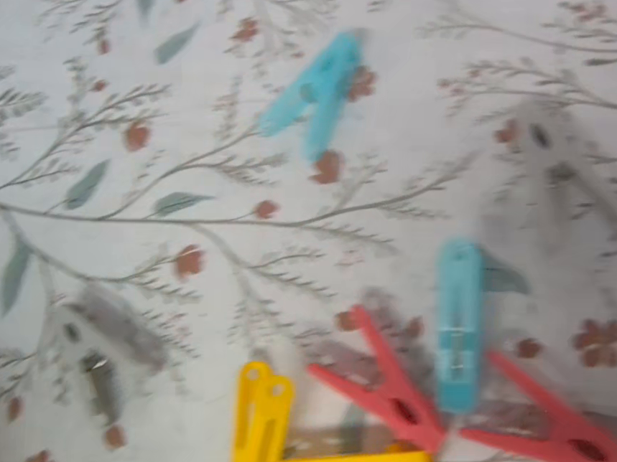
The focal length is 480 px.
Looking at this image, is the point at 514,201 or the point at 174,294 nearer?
the point at 514,201

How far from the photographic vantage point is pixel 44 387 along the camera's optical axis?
23.9 centimetres

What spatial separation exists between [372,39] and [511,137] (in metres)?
0.080

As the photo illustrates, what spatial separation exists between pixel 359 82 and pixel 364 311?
0.100 meters

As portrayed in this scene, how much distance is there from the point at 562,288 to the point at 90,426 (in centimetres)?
20.4

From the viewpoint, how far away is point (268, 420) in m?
0.172

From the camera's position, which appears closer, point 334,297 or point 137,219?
point 334,297

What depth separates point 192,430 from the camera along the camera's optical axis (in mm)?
204

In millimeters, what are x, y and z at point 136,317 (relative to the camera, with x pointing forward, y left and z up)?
(231, 75, -37)

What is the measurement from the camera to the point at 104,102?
0.280 m

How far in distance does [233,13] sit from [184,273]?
129mm

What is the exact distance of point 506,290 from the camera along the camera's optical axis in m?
0.172

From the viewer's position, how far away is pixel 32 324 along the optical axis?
25.3 centimetres

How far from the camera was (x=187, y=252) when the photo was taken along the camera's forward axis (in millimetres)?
231

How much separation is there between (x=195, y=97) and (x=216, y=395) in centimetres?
13.7

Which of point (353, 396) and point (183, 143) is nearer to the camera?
point (353, 396)

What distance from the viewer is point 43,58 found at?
0.309 m

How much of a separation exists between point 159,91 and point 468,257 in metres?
0.185

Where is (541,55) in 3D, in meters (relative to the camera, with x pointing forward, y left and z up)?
(0.193, -0.098, 0.069)

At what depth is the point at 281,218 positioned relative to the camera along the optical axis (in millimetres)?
218

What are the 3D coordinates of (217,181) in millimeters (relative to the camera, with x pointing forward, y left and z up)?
(237, 40, 21)
